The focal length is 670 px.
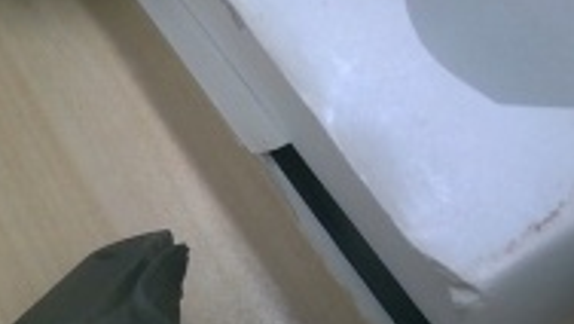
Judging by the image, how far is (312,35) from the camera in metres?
0.09

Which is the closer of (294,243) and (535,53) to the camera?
(535,53)

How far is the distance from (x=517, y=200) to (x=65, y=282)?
0.170ft

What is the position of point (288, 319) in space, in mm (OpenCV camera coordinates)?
(0, 25, 106)

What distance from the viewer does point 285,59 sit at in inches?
3.38

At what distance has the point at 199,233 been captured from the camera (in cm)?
11.7

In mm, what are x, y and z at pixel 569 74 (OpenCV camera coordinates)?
(34, -11, 78)

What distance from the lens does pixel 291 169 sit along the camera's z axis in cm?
12.2

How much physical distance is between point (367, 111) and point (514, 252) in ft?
0.08

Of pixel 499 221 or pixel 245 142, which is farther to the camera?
pixel 245 142

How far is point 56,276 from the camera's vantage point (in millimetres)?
116

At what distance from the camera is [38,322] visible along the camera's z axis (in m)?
0.07

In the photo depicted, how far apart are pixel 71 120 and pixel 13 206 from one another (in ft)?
0.07

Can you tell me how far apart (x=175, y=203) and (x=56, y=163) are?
0.03m

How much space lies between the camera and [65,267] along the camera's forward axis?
11.7cm

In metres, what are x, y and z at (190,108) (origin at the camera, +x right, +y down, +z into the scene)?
(-0.018, -0.010, 0.134)

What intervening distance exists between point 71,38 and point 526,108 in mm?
104

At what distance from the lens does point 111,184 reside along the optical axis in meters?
0.12

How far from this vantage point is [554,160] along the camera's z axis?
72mm

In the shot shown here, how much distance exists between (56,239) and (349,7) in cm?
6.7
